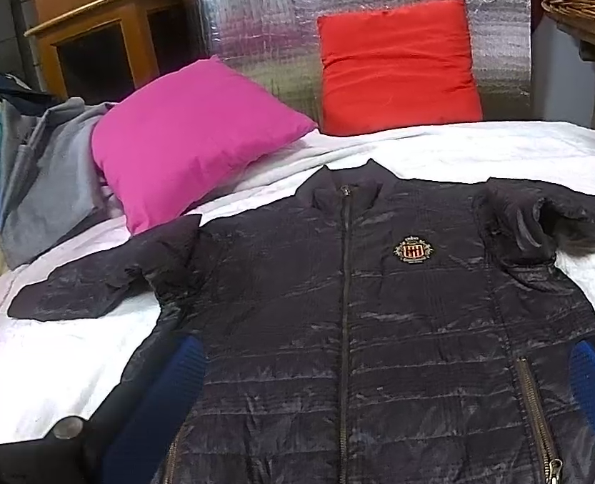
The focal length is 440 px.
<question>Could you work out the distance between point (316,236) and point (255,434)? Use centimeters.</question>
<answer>roughly 30.5 centimeters</answer>
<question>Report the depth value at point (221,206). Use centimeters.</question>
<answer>80.1 centimeters from the camera.</answer>
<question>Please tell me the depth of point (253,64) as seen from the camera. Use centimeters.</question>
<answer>The depth is 125.2 centimeters.</answer>
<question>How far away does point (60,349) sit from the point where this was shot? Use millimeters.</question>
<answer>Roughly 553 millimeters from the viewpoint.</answer>
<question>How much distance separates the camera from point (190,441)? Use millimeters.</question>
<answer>About 386 millimeters from the camera.</answer>
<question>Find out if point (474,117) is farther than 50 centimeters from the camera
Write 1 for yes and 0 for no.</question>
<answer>1</answer>
